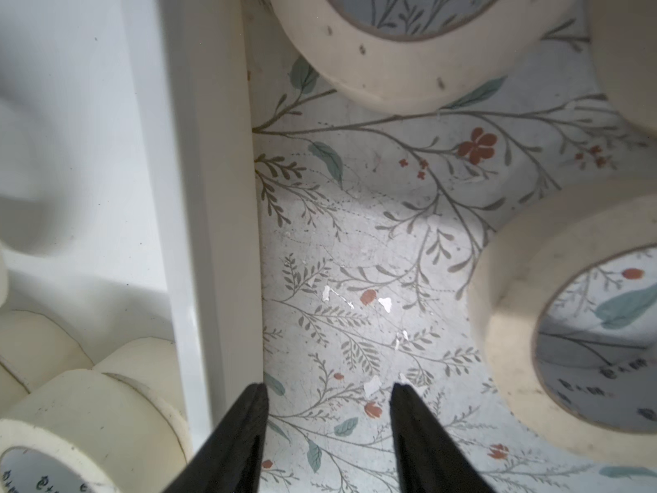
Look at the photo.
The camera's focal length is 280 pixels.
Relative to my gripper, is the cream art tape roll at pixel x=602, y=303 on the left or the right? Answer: right
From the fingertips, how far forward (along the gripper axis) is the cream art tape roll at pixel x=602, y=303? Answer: 5.1 centimeters
